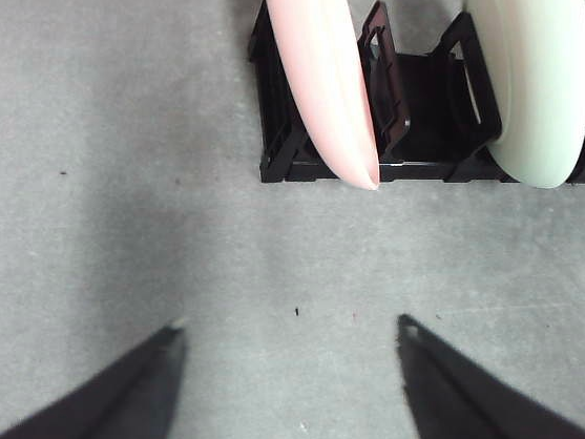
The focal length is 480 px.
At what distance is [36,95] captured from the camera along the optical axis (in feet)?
1.07

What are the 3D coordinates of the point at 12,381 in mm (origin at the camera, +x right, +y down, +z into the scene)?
(-157, 91, 268)

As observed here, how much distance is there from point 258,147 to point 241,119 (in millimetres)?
27

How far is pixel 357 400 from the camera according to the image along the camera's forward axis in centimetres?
32.1

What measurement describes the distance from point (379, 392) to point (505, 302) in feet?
0.42

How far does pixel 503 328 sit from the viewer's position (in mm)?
368

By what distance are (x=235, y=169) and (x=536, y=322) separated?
26.3 centimetres

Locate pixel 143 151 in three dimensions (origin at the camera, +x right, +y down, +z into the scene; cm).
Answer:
(-10.5, -4.8, 33.6)

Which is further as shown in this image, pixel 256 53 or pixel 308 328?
pixel 256 53

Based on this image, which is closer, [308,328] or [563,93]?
[563,93]

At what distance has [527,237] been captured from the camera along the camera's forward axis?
15.95 inches

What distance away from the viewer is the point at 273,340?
318mm

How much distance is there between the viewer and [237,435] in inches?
11.53

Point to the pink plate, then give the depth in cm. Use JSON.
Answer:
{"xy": [321, 69], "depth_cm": 22.7}

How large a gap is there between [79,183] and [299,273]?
0.16 metres

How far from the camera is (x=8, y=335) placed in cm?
27.5

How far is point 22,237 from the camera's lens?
0.966 ft

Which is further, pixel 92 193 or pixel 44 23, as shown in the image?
pixel 44 23
